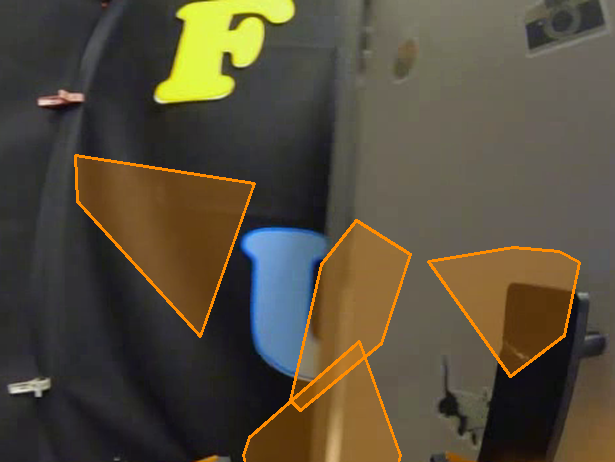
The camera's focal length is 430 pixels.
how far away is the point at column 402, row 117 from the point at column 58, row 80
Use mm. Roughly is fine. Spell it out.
nine hundred thirty millimetres

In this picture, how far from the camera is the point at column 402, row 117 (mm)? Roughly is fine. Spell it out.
two hundred ninety-five millimetres

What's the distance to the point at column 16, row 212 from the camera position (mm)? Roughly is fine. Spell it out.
seven hundred sixty millimetres

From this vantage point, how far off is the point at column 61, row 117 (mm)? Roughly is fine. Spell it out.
eight hundred seventy-two millimetres

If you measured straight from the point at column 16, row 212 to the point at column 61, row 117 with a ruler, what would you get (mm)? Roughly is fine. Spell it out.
two hundred eighty-nine millimetres

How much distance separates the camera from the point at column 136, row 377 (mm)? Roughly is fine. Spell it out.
eight hundred forty-three millimetres

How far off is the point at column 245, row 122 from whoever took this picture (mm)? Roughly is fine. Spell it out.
eight hundred forty millimetres

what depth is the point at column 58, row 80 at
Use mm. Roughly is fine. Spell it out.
eight hundred forty-three millimetres

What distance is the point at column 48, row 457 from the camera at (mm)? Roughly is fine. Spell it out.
seven hundred thirty-three millimetres

